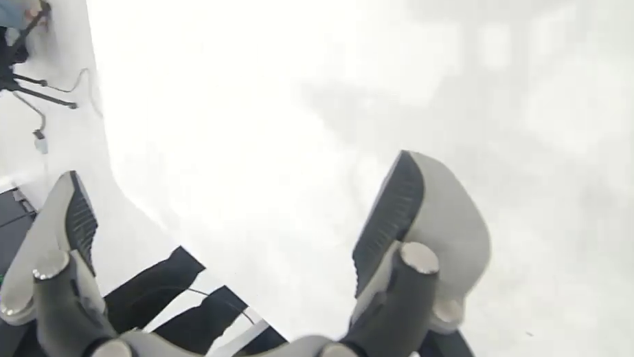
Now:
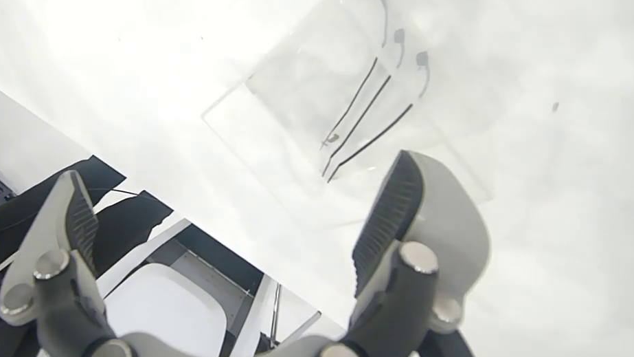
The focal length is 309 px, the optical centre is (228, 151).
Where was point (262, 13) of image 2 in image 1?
[352, 197]
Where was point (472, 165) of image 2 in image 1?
[514, 316]
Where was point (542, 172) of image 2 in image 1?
[564, 327]
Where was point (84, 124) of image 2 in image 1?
[197, 238]
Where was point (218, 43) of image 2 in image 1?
[320, 207]
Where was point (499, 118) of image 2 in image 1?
[522, 286]
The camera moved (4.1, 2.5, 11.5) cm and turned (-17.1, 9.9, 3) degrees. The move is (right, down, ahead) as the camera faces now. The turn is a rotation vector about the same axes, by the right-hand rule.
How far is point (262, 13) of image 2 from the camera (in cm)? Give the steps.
Match in image 1: (352, 197)
Lens distortion: small
Without the rotation = (352, 197) rotated by (17.1, -9.9, -3) degrees = (293, 99)
Shift in y = 99 − 13 = 86 px
Pixels from centre = 99 − 151 = -52 px
Depth = (focal length × move down − pixels from centre × move ahead) ÷ shift = (309 × 2.5 − (-52) × 11.5) ÷ 86 = (772.5 − (-598)) ÷ 86 = 1370.5 ÷ 86 = 15.9 cm
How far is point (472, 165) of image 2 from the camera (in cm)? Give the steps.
Match in image 1: (514, 316)
Lens distortion: small
Without the rotation = (514, 316) rotated by (17.1, -9.9, -3) degrees = (413, 188)
Shift in x = 413 − 472 = -59 px
Pixels from centre = 413 − 228 = 185 px
Depth = (focal length × move right − pixels from centre × move ahead) ÷ shift = (309 × 4.1 − 185 × 11.5) ÷ (-59) = (1266.9 − 2127.5) ÷ (-59) = -860.6 ÷ (-59) = 14.6 cm
